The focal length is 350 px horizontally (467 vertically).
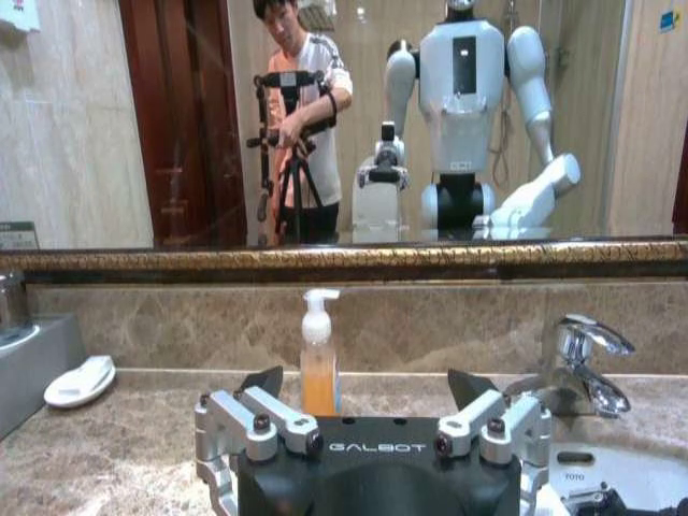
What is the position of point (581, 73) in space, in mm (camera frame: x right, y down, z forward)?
(1568, -952, 2337)

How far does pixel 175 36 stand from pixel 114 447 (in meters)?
1.776

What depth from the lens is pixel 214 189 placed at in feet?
6.378

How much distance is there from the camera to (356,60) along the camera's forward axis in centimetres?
273.6

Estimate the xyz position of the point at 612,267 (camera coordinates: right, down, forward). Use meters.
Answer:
(0.407, 0.006, 0.535)

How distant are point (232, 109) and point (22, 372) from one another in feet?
5.022

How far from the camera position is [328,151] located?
160.2 centimetres

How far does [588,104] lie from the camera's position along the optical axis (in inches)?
89.74

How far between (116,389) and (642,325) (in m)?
0.862

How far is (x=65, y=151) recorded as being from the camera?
90.7 centimetres

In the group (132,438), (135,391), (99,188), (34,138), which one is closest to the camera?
(132,438)

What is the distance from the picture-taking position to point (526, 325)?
560mm

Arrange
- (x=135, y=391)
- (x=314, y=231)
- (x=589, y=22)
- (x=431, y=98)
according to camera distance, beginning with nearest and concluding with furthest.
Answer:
(x=135, y=391) < (x=431, y=98) < (x=314, y=231) < (x=589, y=22)

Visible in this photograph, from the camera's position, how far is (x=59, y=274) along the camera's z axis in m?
0.631

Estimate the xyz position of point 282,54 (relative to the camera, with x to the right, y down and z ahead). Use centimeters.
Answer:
(-31.7, -74.5, 166.5)

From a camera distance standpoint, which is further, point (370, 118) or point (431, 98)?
point (370, 118)

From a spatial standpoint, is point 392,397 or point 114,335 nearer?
point 392,397

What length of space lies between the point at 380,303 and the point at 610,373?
37.6cm

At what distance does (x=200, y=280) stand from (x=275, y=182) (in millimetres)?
1060

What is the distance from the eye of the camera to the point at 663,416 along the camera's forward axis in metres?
0.483

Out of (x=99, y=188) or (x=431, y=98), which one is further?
(x=431, y=98)

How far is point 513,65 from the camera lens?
3.831 feet

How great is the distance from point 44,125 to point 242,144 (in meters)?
1.092
